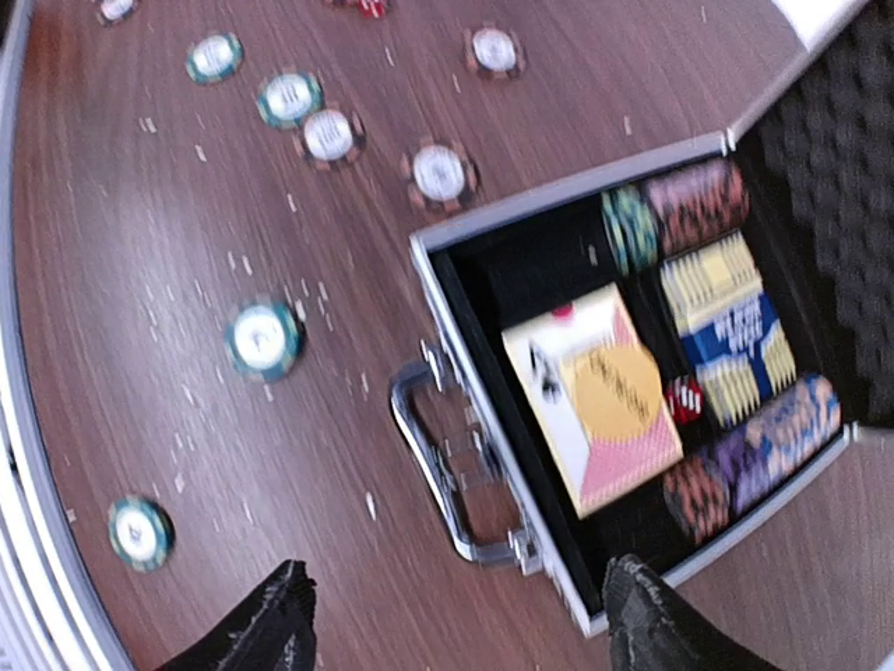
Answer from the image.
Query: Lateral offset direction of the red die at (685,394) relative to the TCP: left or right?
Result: right
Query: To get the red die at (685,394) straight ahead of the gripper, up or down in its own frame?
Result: down
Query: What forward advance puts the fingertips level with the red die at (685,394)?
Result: about 13.2 cm
